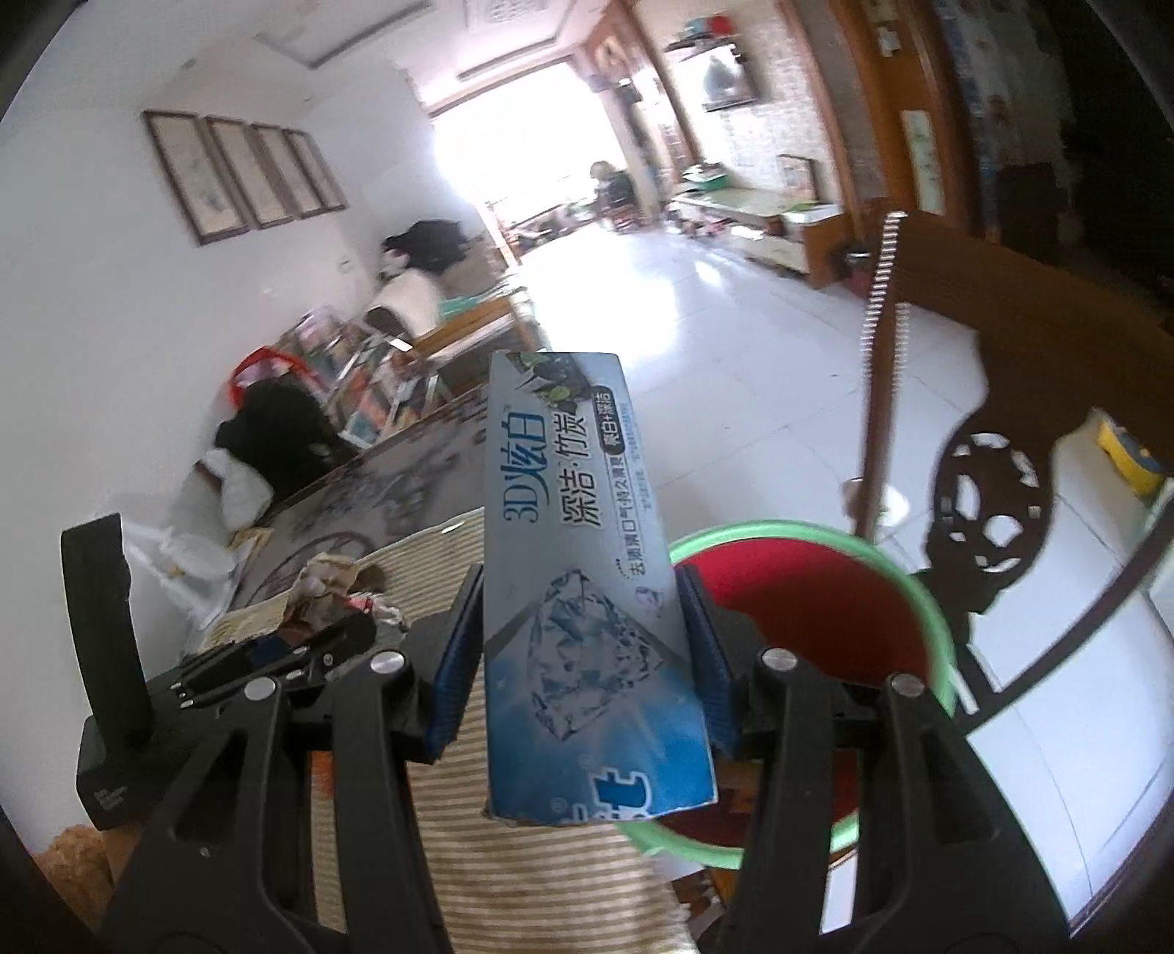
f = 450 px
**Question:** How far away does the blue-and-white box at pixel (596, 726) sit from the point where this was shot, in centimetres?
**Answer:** 8.2 cm.

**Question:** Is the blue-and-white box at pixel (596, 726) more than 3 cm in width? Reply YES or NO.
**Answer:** YES.

